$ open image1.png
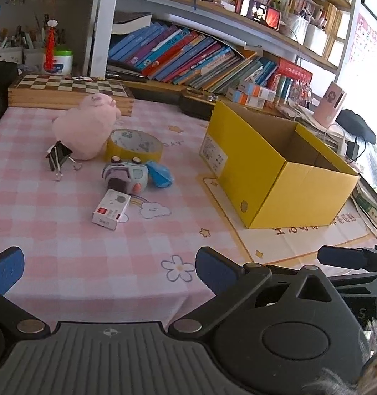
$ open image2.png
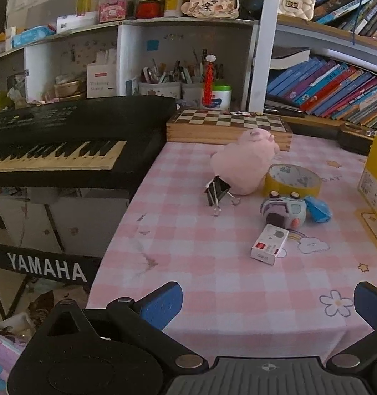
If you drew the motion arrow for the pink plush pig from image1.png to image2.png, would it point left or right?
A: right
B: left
A

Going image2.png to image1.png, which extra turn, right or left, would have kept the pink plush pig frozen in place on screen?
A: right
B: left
B

